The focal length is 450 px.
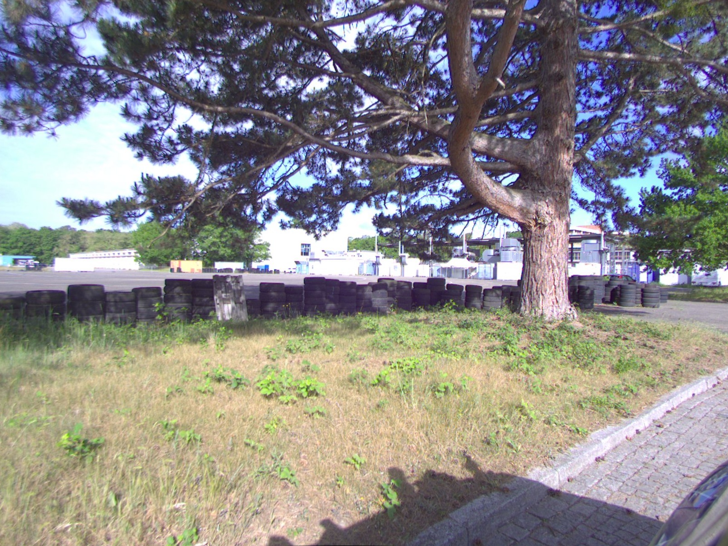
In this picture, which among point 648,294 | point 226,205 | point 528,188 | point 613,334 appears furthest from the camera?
point 648,294

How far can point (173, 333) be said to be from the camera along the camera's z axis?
25.4ft

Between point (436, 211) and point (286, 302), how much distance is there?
500 centimetres

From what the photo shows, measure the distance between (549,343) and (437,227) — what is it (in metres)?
7.60

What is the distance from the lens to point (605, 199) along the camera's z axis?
1346cm

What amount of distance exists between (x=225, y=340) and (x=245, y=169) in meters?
2.89

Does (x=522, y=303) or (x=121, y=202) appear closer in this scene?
(x=121, y=202)

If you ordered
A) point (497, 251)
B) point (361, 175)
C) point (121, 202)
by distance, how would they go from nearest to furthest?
1. point (121, 202)
2. point (361, 175)
3. point (497, 251)

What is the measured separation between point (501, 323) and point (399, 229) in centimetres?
698

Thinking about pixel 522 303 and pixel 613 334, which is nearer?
pixel 613 334

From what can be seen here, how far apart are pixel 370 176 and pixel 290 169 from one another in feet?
6.51

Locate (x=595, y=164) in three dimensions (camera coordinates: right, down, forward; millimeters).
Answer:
(6636, -2986, 13251)

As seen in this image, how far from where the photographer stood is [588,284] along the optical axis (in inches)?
748

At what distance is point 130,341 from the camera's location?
266 inches

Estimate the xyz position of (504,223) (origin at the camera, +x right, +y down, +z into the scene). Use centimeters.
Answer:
(395, -134, 1288)

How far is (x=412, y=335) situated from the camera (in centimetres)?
787

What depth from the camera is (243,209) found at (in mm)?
9512

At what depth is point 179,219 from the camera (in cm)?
799

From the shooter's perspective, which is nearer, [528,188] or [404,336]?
[404,336]

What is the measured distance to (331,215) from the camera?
12.9 metres

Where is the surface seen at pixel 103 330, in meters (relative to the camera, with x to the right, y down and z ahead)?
(-4.33, 0.91, 7.31)

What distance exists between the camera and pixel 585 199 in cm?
1602

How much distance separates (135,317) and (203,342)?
3374mm
